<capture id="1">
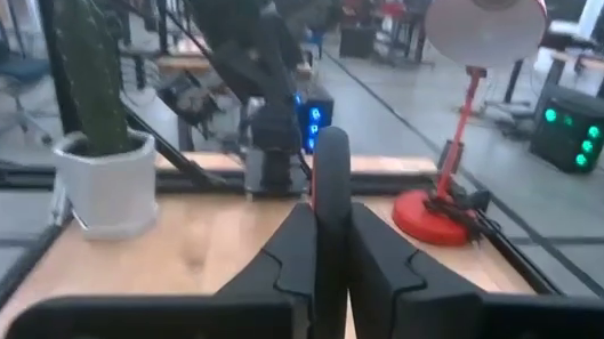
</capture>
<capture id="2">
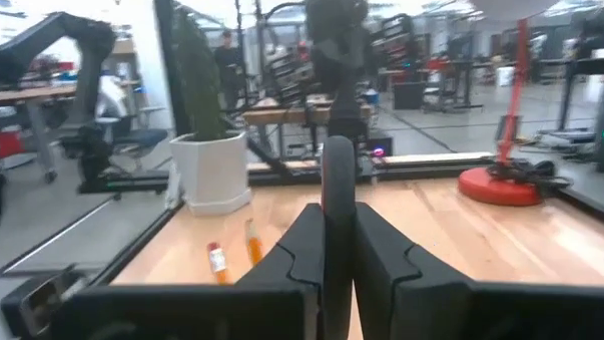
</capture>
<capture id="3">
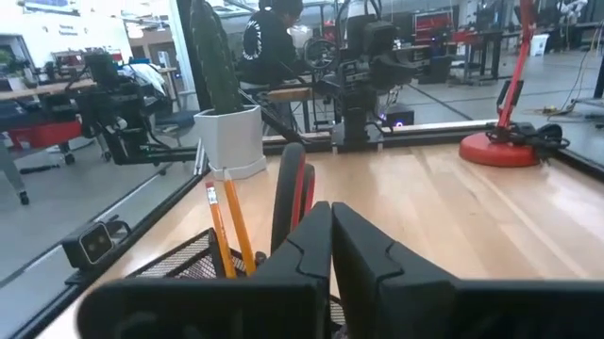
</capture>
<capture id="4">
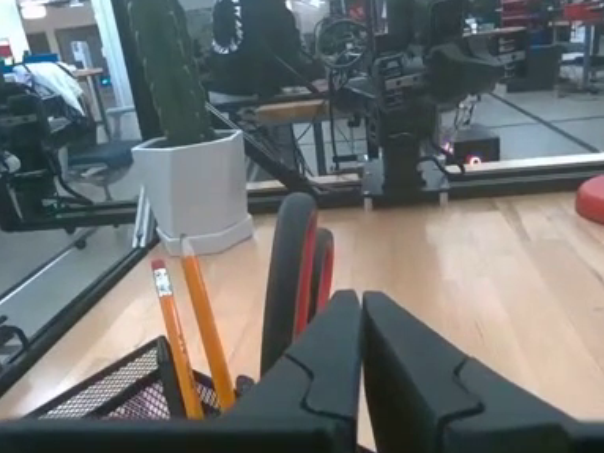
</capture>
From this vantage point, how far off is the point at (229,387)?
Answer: 22.2 cm.
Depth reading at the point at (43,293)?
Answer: 284.8 cm.
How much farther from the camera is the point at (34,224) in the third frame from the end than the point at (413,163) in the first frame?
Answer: 188.5 cm.
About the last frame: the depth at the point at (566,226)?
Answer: 59.7 cm.
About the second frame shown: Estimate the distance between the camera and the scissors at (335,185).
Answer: 10.0 cm.
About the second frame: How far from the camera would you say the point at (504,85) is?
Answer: 506.0 cm.
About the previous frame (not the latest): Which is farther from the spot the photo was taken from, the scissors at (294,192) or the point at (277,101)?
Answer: The point at (277,101).
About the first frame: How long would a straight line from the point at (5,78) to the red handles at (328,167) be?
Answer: 348.4 cm.
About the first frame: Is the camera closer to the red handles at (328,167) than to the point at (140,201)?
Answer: Yes.
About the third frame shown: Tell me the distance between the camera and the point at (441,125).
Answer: 81.1 cm.
